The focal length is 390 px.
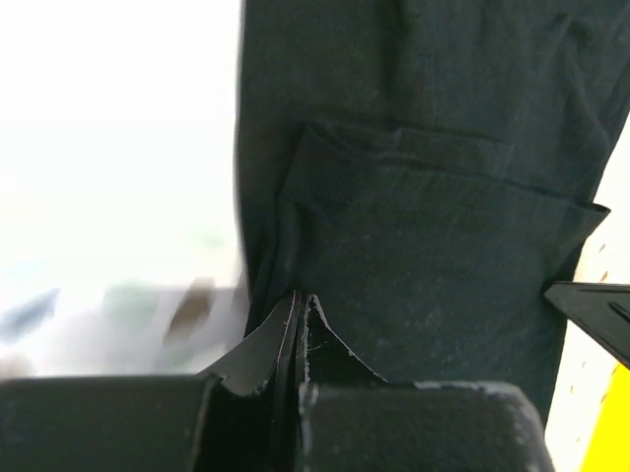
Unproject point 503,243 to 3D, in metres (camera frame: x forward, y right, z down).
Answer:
(0.215, 0.107, 0.004)

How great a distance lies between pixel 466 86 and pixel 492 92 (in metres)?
0.02

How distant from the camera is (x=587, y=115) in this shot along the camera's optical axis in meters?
0.23

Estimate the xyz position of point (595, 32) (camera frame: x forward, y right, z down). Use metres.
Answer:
(0.215, 0.160, -0.117)

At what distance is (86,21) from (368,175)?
0.10 metres

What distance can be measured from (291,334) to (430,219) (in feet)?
0.34

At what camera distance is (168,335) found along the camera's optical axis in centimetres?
13.2

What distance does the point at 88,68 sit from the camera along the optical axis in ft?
0.34

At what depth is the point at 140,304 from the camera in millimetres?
125

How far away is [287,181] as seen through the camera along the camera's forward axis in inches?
5.55

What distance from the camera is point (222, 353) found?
145 mm

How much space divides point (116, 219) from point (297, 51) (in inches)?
3.17

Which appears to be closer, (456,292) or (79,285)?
(79,285)

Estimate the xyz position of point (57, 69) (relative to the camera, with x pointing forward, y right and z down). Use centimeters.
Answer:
(10.0, -6.7, -4.3)

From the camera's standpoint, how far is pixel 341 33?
0.14m

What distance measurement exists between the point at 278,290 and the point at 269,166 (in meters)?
0.05

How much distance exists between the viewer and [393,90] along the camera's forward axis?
0.512 feet

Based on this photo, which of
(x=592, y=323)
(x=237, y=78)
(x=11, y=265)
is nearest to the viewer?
(x=11, y=265)

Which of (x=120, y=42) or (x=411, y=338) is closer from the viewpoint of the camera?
(x=120, y=42)

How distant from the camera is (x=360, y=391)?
0.03 metres

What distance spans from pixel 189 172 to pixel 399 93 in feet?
0.30

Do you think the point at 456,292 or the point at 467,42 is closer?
the point at 467,42

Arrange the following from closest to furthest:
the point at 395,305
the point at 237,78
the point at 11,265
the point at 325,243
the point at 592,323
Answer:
the point at 11,265 < the point at 237,78 < the point at 325,243 < the point at 395,305 < the point at 592,323
